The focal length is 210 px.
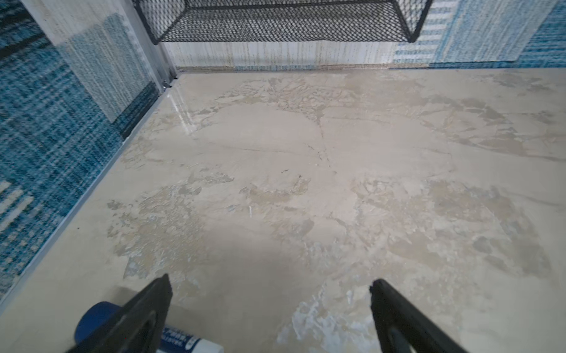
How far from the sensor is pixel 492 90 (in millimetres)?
308

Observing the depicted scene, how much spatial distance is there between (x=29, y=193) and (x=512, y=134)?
0.556m

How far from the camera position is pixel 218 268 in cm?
17.1

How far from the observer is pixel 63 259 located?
17.7 cm

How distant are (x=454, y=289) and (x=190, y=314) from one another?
195 mm

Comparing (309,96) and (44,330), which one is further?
(309,96)

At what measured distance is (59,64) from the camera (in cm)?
23.9

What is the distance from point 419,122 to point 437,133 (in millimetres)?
24

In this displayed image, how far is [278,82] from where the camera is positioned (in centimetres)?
34.6

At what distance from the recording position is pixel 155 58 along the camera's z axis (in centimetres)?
38.4

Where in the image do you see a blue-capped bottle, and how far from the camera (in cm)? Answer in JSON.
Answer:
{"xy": [187, 345], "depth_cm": 12.4}

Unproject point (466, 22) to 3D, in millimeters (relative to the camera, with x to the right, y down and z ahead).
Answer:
(288, -227, 341)

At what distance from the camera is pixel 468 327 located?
5.84 inches

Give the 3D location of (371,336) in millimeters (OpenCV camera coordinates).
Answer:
(59, 100, 145)

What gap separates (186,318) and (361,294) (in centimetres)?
13.0

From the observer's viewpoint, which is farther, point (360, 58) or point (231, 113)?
point (360, 58)

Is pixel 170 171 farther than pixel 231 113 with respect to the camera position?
No

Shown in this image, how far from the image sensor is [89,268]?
172mm
